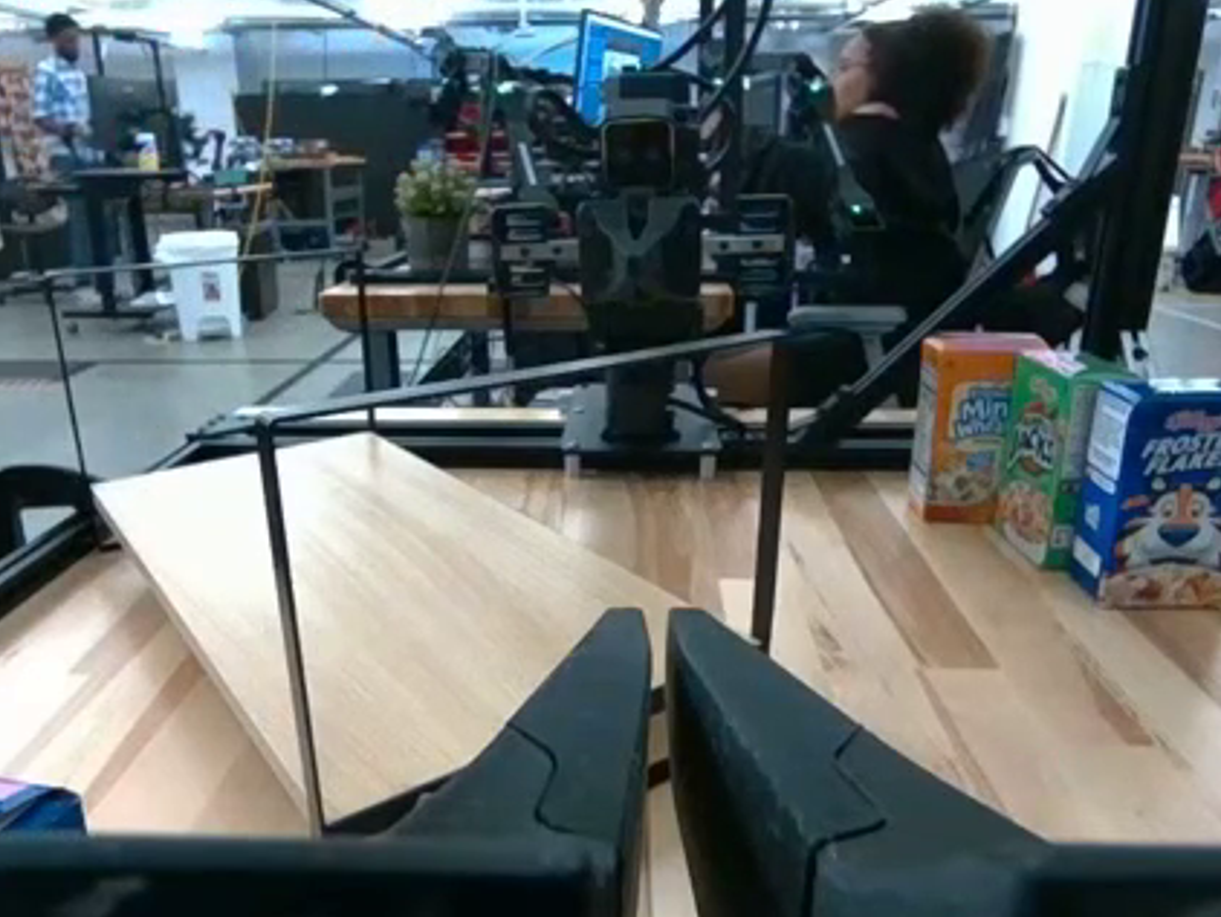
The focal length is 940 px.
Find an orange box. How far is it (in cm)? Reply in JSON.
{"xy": [967, 357], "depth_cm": 61.9}
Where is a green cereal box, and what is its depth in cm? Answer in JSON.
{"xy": [1057, 380], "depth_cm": 56.0}
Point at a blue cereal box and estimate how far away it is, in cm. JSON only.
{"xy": [1181, 429], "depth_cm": 49.9}
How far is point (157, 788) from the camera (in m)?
0.387
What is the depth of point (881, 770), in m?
0.067
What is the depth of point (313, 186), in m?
5.103
